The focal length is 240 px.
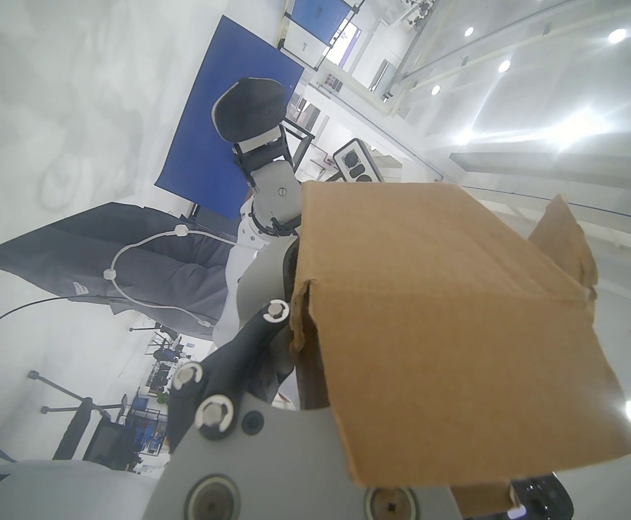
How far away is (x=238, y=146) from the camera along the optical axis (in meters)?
0.19

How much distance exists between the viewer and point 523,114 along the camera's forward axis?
12.251 ft

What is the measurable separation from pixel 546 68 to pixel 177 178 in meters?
5.58

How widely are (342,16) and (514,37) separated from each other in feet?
9.31

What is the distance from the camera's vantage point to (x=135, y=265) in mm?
691

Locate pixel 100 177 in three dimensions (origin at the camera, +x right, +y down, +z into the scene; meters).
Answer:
(-0.263, -0.106, 0.287)

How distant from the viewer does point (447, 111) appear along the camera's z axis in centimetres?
507.9

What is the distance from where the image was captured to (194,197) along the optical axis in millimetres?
567

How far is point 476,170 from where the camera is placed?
196.91 inches

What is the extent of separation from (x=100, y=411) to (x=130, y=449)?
1.604 ft

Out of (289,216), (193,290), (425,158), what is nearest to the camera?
(289,216)

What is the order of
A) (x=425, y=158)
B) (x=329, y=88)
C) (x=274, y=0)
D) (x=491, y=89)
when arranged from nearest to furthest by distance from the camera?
1. (x=274, y=0)
2. (x=491, y=89)
3. (x=329, y=88)
4. (x=425, y=158)

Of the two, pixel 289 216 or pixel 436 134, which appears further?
pixel 436 134

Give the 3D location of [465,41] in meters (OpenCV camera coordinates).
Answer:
(3.099, -4.267, 4.207)

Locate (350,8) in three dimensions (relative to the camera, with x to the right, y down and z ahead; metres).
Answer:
(0.654, -3.763, 3.275)

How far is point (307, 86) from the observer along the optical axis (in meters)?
5.07

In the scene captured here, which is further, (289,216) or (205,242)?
(205,242)

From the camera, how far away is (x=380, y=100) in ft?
17.53

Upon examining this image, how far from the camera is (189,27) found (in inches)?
12.57

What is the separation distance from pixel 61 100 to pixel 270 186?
0.19 meters

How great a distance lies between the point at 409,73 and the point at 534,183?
12.469 feet

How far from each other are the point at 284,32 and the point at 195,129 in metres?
5.79

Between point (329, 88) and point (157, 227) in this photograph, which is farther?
point (329, 88)
